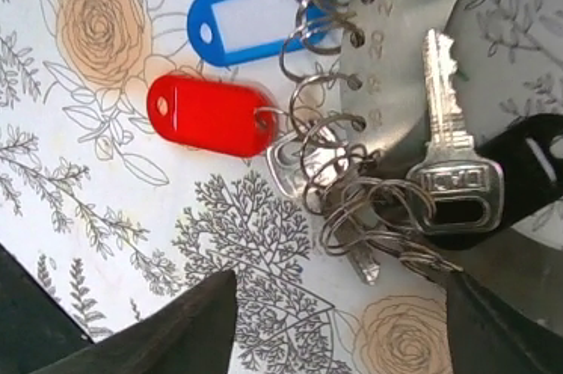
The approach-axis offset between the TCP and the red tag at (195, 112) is 0.062 metres.
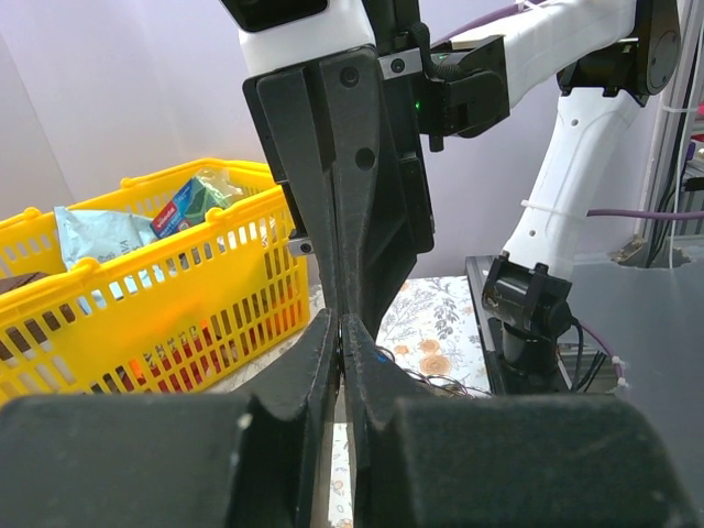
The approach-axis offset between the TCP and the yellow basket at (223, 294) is 0.245 metres.
